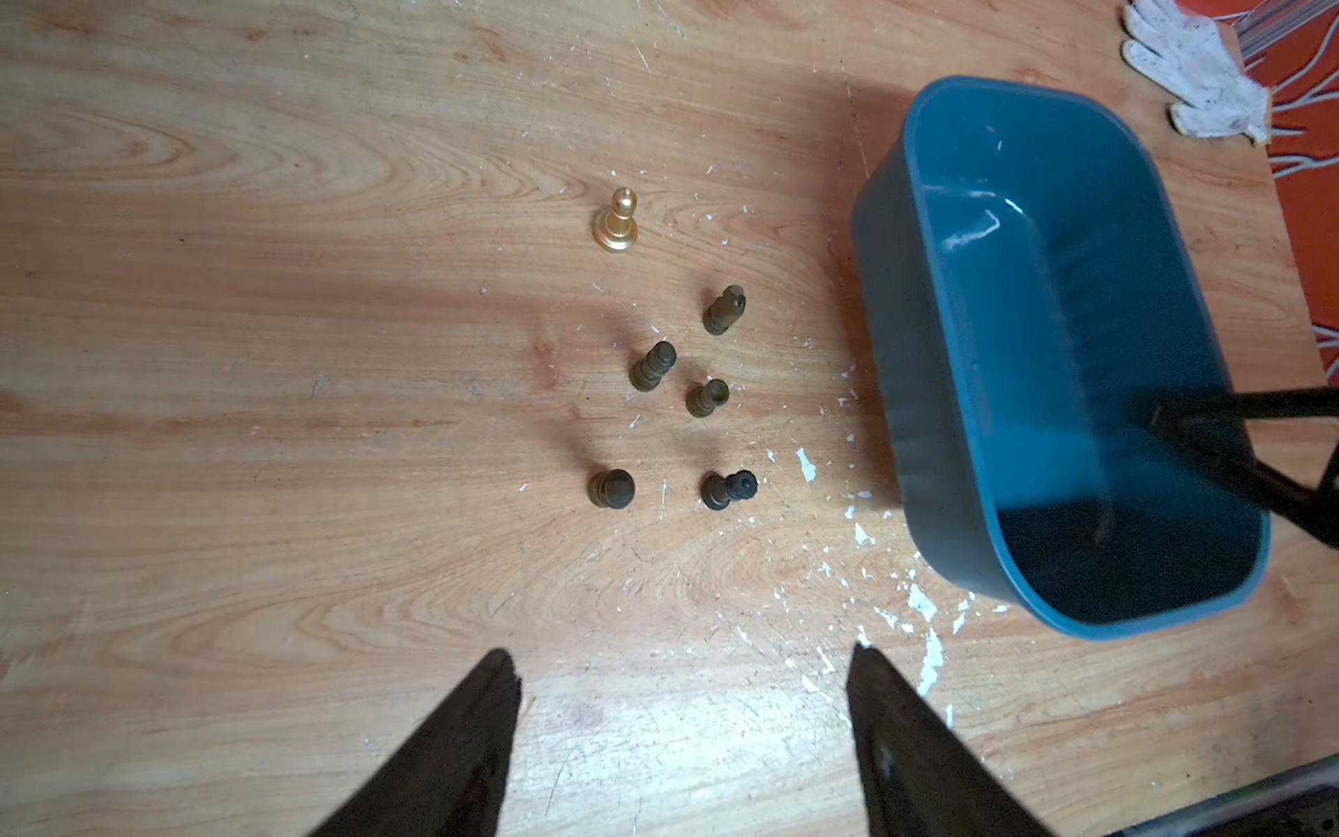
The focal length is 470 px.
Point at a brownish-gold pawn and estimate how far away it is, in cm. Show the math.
Position in the image: (616, 228)
Endpoints: (615, 190), (615, 251)
Size in the image = 251 - 190 = 61 px
True size ~ 3.3 cm
Distance from the camera = focal length * true size / size in the image = 470 * 3.3 / 61 = 25.4 cm
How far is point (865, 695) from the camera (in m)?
0.09
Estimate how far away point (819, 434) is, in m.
0.29
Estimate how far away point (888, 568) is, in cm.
29.1
